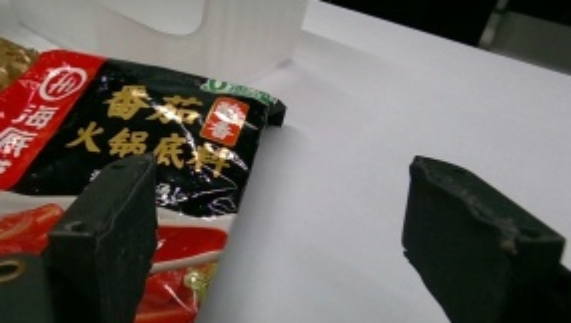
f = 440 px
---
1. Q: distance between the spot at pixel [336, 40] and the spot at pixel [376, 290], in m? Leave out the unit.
0.259
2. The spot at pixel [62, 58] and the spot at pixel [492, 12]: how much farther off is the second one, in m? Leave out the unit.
1.279
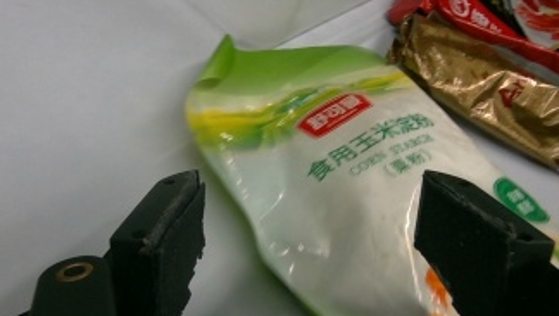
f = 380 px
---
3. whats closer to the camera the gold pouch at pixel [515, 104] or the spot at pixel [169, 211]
spot at pixel [169, 211]
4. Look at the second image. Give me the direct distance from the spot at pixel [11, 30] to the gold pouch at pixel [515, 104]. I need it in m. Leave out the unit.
0.284
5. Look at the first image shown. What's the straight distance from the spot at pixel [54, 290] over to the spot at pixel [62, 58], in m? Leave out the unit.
0.212
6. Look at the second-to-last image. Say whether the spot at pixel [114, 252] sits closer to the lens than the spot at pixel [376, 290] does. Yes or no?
Yes.
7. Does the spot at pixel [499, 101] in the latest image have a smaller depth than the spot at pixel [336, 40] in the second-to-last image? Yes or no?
Yes.
